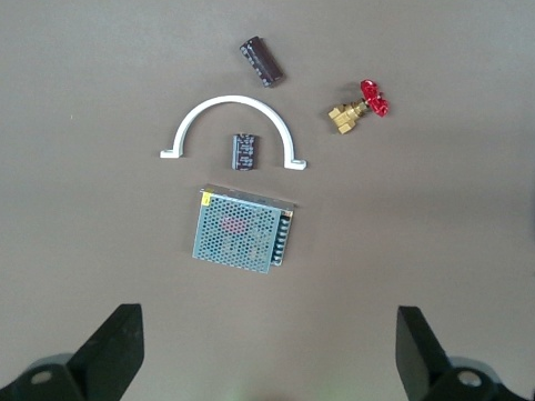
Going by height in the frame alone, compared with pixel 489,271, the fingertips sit lower.
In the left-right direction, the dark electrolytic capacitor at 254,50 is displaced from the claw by 0.044m left.
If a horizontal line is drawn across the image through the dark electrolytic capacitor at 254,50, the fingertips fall below it.
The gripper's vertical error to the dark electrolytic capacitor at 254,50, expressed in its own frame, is 0.177m up.
